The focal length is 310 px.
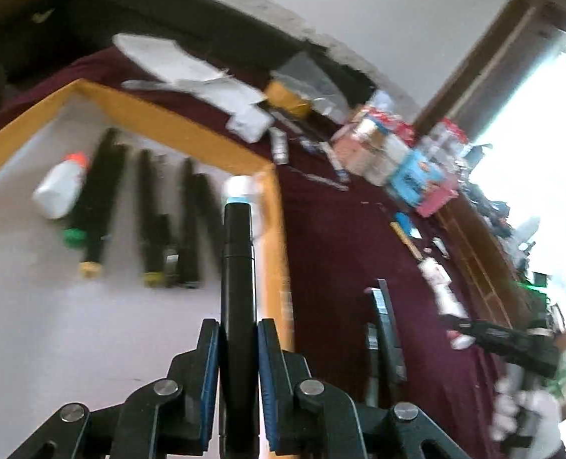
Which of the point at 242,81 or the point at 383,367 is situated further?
the point at 242,81

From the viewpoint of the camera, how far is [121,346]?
0.149 metres

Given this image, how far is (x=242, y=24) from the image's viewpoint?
1285 millimetres

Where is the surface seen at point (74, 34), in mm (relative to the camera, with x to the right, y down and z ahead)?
(-928, -960, 993)

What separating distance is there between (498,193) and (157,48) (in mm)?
1531

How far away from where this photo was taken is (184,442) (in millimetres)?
60

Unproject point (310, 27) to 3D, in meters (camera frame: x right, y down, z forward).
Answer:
(0.199, -1.149, 1.485)

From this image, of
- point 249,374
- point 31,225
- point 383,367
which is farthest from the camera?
point 383,367

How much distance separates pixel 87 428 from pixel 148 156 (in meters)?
0.249

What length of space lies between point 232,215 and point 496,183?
1628 mm

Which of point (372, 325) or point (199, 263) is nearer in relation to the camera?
point (199, 263)

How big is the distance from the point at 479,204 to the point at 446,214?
184 millimetres

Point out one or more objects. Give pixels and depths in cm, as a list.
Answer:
- shallow cardboard tray (172,121): 28.0 cm
- orange cap (77,160): 19.5 cm

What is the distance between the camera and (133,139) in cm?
27.3

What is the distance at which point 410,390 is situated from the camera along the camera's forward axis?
281 millimetres

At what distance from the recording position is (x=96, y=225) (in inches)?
7.10

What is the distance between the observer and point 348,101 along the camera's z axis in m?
1.582

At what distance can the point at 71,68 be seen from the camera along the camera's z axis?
0.306 m
